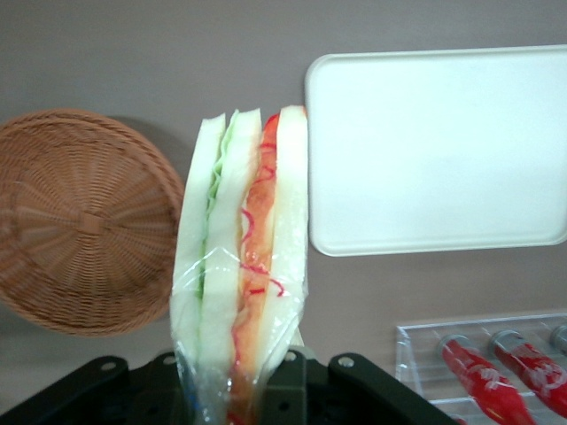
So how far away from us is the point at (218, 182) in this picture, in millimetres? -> ~138 mm
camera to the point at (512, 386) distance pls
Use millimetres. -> ~424 mm
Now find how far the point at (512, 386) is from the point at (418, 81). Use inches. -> ~15.9 in
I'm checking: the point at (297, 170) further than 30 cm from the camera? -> no
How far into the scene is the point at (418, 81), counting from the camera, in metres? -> ~0.445 m
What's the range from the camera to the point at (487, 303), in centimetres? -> ~52.2 cm
